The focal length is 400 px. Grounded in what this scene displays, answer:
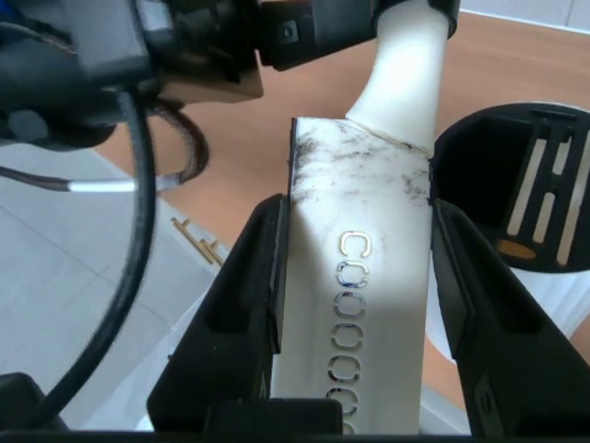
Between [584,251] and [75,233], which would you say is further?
[75,233]

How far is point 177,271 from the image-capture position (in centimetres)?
129.0

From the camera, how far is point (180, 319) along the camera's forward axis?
4.521 ft

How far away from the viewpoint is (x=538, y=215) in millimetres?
238

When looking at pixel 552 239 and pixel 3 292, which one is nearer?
pixel 552 239

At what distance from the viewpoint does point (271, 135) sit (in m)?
0.694

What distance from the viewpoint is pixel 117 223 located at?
1077 mm

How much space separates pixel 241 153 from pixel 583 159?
20.68 inches

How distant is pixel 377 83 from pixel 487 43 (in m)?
0.702

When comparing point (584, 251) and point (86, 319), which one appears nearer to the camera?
point (584, 251)

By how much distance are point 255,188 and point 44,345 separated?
0.821 meters

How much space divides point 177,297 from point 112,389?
0.334 metres

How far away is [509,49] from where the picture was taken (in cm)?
67.5

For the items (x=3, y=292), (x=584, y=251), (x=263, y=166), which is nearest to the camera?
(x=584, y=251)

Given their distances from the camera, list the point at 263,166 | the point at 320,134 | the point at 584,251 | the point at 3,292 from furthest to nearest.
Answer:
1. the point at 3,292
2. the point at 263,166
3. the point at 584,251
4. the point at 320,134

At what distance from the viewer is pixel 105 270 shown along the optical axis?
43.65 inches

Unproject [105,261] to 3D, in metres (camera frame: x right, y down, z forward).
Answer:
(-0.500, 0.106, 1.099)

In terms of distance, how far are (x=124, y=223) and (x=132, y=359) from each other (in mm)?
477

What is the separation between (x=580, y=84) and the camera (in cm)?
56.9

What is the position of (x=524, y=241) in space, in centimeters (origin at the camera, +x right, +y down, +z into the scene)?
(13.8, 1.2, 23.0)

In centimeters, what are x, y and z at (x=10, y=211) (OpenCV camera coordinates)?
(-60.3, -2.2, 89.5)

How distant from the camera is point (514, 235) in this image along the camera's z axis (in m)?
0.233
